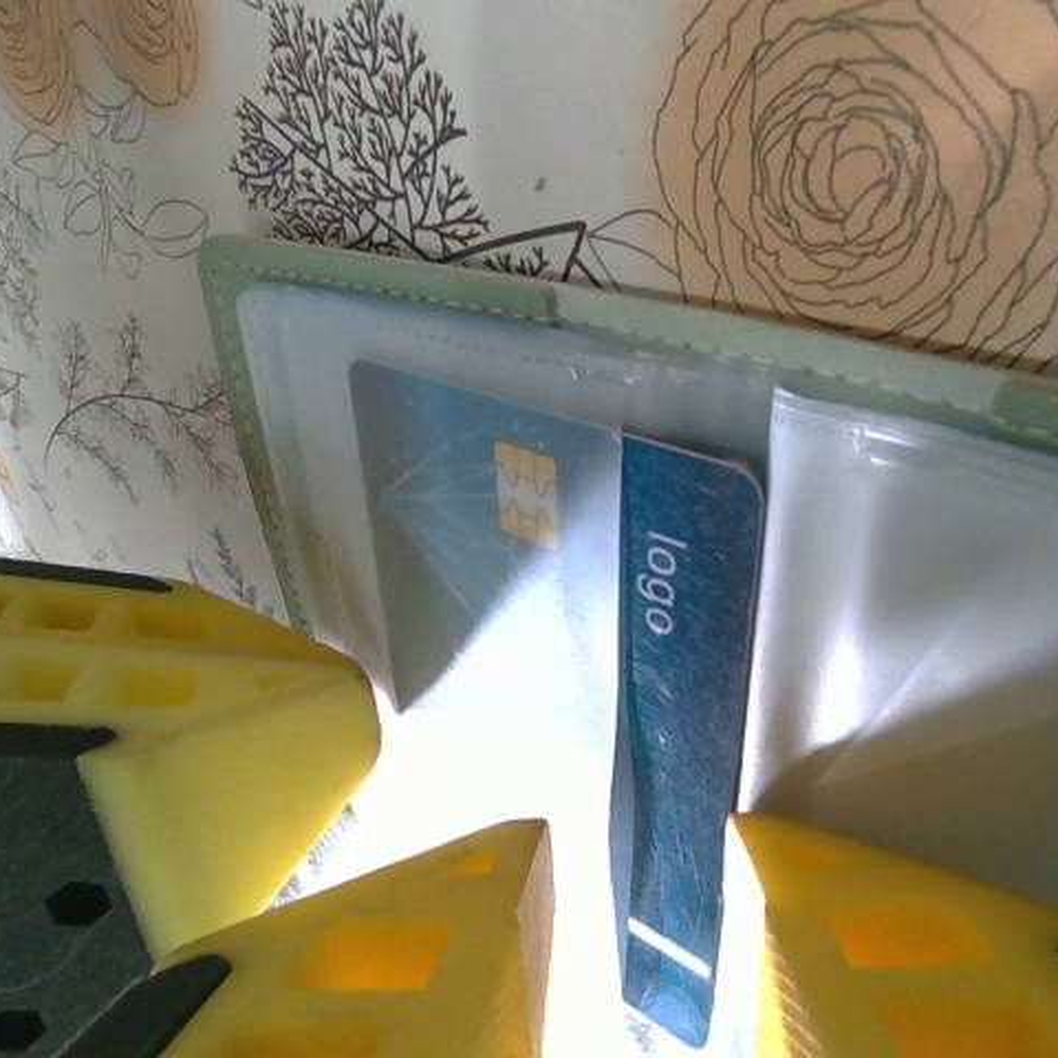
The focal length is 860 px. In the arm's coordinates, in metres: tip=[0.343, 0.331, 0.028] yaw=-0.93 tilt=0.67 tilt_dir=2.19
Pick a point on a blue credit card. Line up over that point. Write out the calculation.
Blue credit card: at (695, 508)
Where the gripper would land: (687, 810)
Offset right in the image ≈ 0.001 m
Offset up in the image ≈ 0.039 m
Image right, in the arm's axes = (cos(yaw), sin(yaw)) = (cos(-0.93), sin(-0.93)) = (0.598, -0.802)
Image up, in the arm's axes = (-sin(yaw), cos(yaw)) = (0.802, 0.598)
Move = offset right * image right + offset up * image up = 0.001 * (0.598, -0.802) + 0.039 * (0.802, 0.598) = (0.032, 0.023) m
Goal = tip + move = (0.343, 0.331) + (0.032, 0.023) = (0.375, 0.354) m
Length of the move = sqrt(0.032^2 + 0.023^2) = 0.039 m
Lined up already (within 0.02 m)? 0.039 >= 0.02, so no
